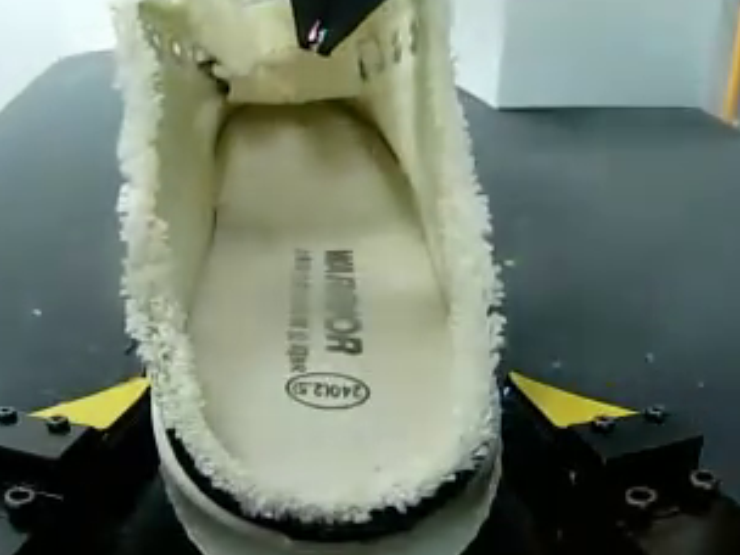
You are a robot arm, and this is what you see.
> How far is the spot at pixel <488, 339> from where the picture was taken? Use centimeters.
9.2cm.
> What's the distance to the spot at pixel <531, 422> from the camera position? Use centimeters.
9.6cm.
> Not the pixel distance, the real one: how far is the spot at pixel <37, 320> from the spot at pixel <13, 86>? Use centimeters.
145.9cm.
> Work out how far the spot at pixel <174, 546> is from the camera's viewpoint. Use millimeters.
99mm.
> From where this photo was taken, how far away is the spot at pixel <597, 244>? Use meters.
0.218m.
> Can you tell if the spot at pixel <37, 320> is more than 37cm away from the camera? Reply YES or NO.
NO.
